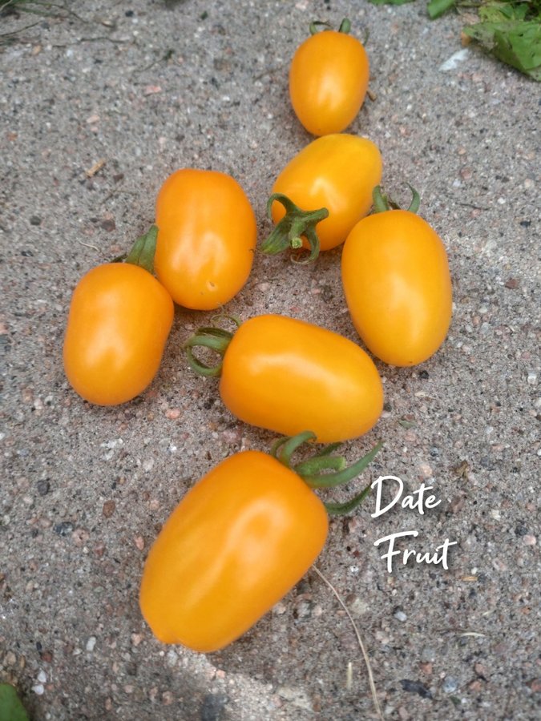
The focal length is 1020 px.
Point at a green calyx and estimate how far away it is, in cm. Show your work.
Position in the image: (325, 468)
Edge pixels: (275, 441), (369, 491)
Span in the image = √((369 - 275)² + (491 - 441)²) = 106 px
True span ≈ 1.9 cm
Distance = focal length × true span / span in the image = 1020 × 1.9 / 106 = 18.3 cm
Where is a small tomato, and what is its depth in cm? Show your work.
Position in the image: (240, 544)
Edge pixels: (154, 633), (380, 443)
Span in the image = √((380 - 154)² + (633 - 443)²) = 295 px
True span ≈ 5.2 cm
Distance = focal length × true span / span in the image = 1020 × 5.2 / 295 = 18.0 cm
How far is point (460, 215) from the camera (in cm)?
24.0
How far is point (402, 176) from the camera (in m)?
0.25
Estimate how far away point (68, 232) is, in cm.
23.5
